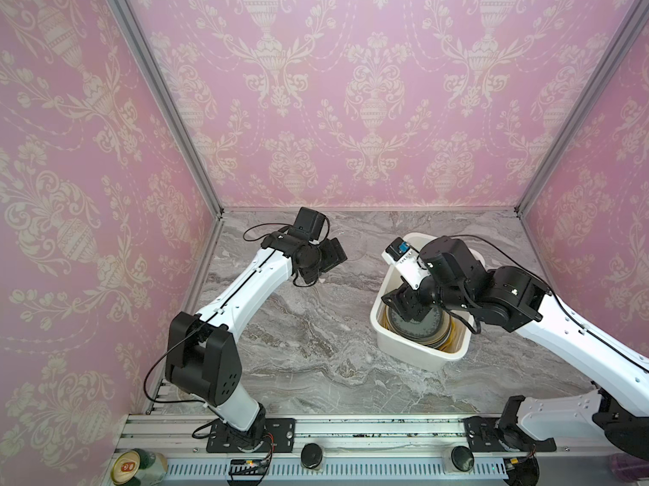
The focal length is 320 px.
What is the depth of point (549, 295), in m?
0.44
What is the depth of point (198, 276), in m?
1.10
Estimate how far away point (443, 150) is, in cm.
106.9
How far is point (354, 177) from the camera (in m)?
1.15
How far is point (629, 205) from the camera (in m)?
0.80
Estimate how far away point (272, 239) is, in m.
0.61
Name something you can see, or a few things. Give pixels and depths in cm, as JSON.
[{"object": "aluminium base rail", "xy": [434, 443], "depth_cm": 75.0}]
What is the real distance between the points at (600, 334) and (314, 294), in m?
0.73
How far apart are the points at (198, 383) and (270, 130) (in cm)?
79.0
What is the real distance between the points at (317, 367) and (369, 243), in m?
0.46
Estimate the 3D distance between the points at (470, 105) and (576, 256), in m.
0.57
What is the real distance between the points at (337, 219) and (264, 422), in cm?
71.7
